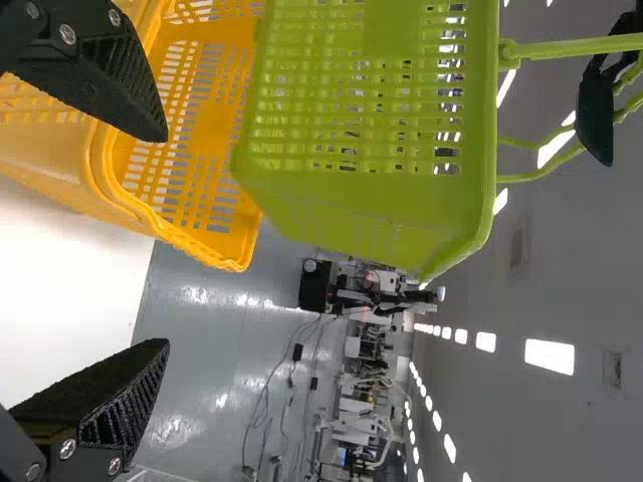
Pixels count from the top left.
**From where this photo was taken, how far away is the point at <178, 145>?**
Approximately 50.3 cm.

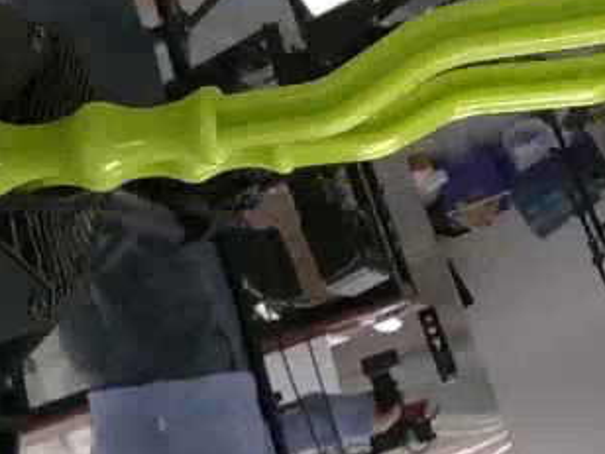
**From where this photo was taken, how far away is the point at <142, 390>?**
Approximately 107.0 cm.

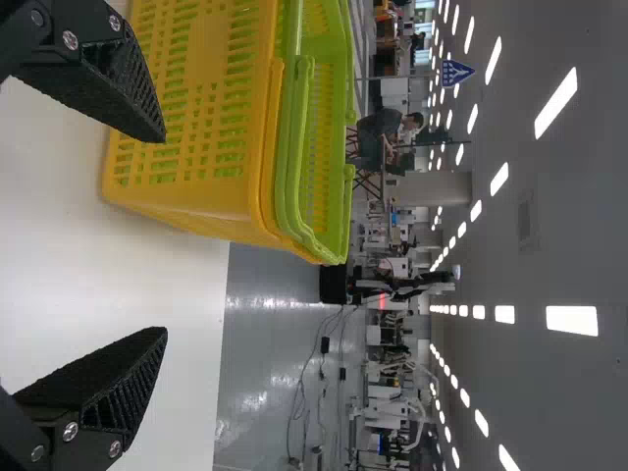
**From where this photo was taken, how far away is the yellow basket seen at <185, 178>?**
Approximately 34.2 cm.

